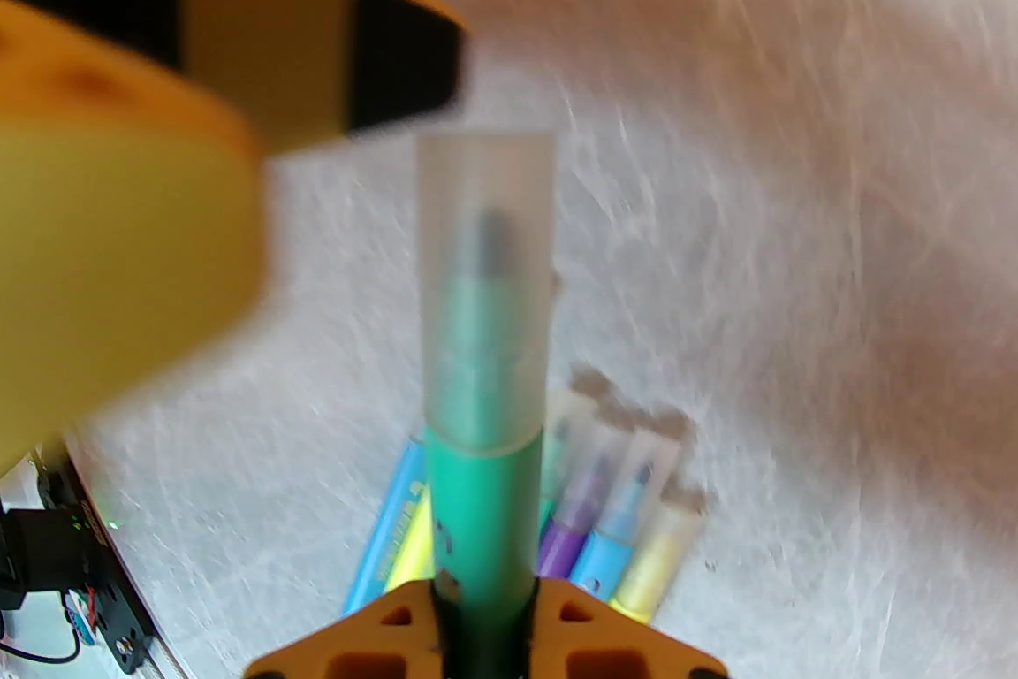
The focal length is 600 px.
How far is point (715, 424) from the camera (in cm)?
17.3
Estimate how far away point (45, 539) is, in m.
0.289
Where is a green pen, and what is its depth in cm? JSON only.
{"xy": [486, 194], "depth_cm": 6.0}
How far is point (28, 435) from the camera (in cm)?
3.1
